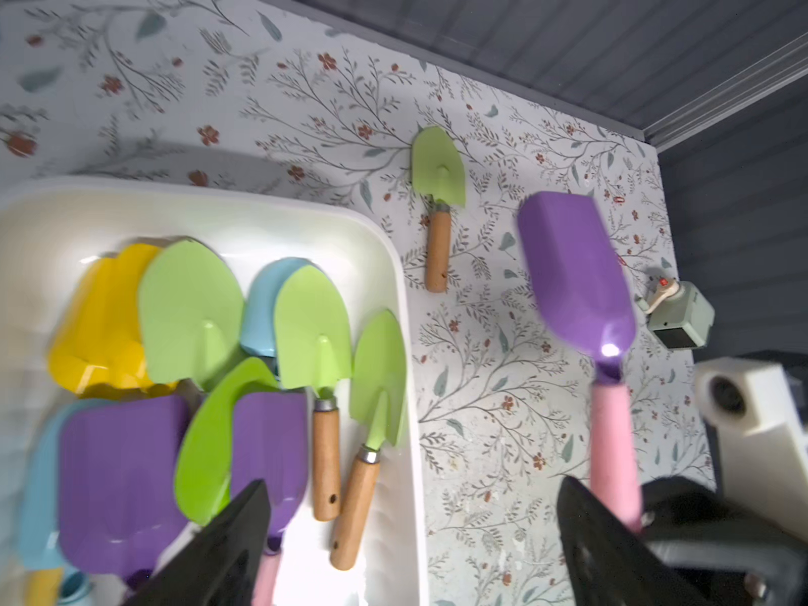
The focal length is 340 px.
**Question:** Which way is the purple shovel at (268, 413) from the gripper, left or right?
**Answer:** left

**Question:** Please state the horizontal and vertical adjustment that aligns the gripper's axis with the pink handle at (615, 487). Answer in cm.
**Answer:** right: 9.7 cm, then down: 5.8 cm

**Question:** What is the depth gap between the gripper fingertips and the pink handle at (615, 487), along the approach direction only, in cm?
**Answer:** 4.5 cm

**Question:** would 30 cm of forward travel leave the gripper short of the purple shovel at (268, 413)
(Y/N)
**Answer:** N

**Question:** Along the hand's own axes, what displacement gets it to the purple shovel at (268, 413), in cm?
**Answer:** left: 9.9 cm, then down: 8.3 cm, then forward: 11.7 cm

